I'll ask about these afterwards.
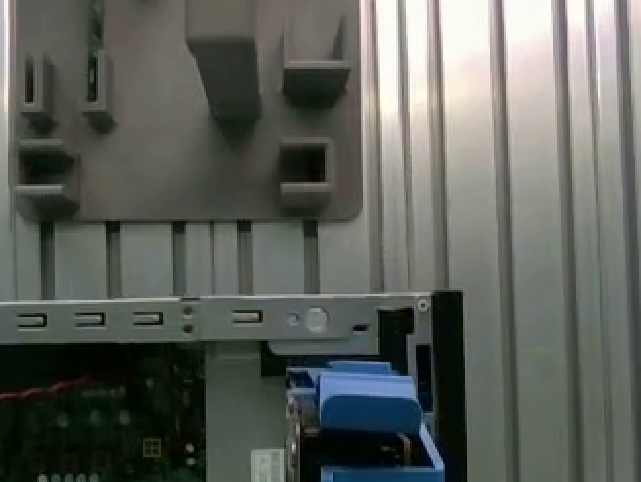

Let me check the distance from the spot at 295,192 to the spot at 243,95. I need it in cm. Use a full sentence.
The distance of the spot at 295,192 from the spot at 243,95 is about 6.0 centimetres.
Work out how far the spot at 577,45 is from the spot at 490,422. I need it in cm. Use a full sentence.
Taking depth into account, the spot at 577,45 and the spot at 490,422 are 24.0 centimetres apart.
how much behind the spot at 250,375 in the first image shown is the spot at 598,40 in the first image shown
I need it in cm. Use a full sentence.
The depth of the spot at 598,40 in the first image shown minus the depth of the spot at 250,375 in the first image shown comes out to 19.2 centimetres.
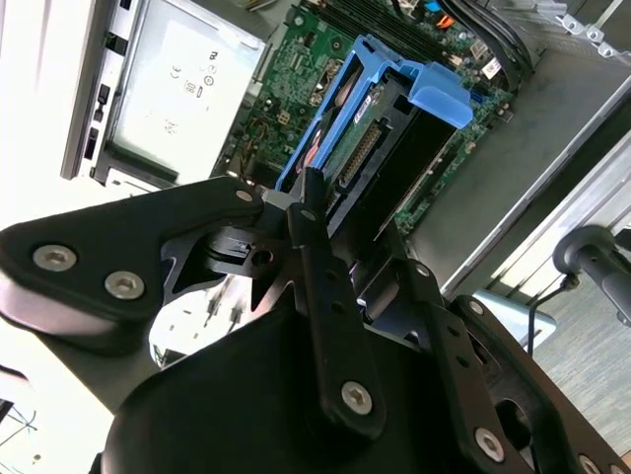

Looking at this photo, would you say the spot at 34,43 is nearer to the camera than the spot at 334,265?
no
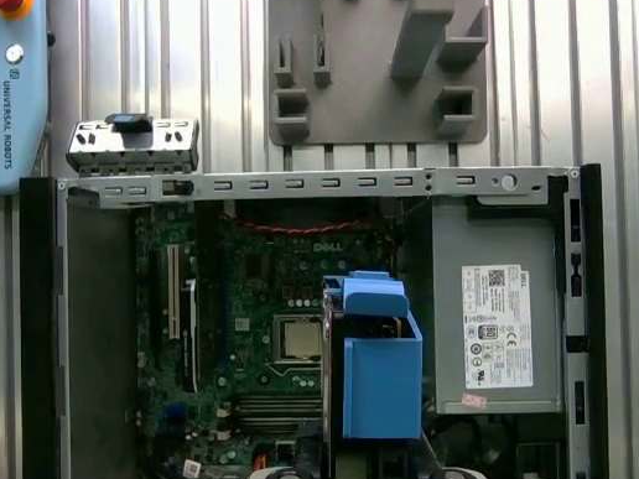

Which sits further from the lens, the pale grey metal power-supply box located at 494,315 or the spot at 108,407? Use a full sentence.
Between the spot at 108,407 and the pale grey metal power-supply box located at 494,315, the more distant from the lens is the spot at 108,407.
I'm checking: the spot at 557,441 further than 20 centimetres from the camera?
yes
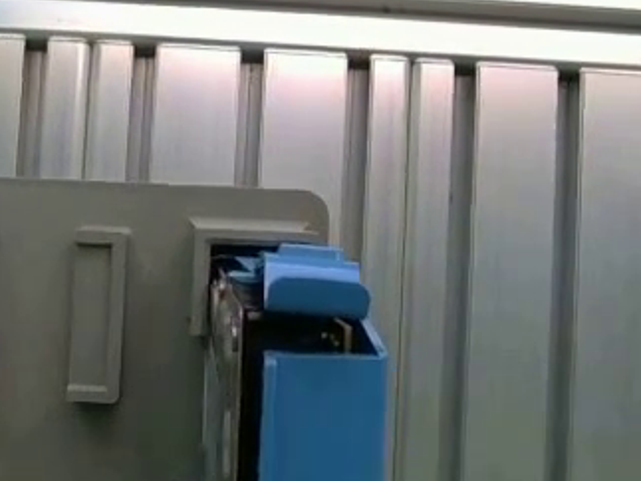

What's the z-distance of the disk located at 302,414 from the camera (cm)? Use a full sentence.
The distance between the lens and the disk located at 302,414 is 12.3 centimetres.
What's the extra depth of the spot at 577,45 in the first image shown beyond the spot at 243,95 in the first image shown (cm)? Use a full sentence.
The spot at 577,45 in the first image shown is farther from the camera than the spot at 243,95 in the first image shown by 6.6 centimetres.
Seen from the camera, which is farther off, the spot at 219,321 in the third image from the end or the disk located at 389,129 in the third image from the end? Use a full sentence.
Of the two, the spot at 219,321 in the third image from the end and the disk located at 389,129 in the third image from the end, the farther is the spot at 219,321 in the third image from the end.
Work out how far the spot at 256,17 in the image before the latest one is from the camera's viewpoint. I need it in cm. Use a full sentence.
The camera is separated from the spot at 256,17 in the image before the latest one by 48.0 centimetres.
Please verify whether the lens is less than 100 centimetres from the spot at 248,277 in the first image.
yes
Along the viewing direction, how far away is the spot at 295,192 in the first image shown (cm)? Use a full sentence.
The camera depth at the spot at 295,192 in the first image shown is 43.3 centimetres.
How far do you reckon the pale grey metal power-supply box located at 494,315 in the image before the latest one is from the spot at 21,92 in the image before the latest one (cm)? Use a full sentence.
The 3D distance between the pale grey metal power-supply box located at 494,315 in the image before the latest one and the spot at 21,92 in the image before the latest one comes to 44.1 centimetres.
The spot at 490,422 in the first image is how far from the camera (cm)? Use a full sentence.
In camera coordinates, the spot at 490,422 in the first image has a depth of 46.6 centimetres.
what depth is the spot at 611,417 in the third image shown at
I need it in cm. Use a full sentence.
The camera is separated from the spot at 611,417 in the third image shown by 45.3 centimetres.
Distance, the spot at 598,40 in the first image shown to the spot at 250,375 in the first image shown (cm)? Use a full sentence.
A straight line from the spot at 598,40 in the first image shown to the spot at 250,375 in the first image shown would be 33.1 centimetres long.
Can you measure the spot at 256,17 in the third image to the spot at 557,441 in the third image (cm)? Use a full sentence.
A string stretched from the spot at 256,17 in the third image to the spot at 557,441 in the third image would measure 44.1 centimetres.
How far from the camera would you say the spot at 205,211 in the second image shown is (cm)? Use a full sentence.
The image puts the spot at 205,211 in the second image shown at a depth of 9.8 centimetres.
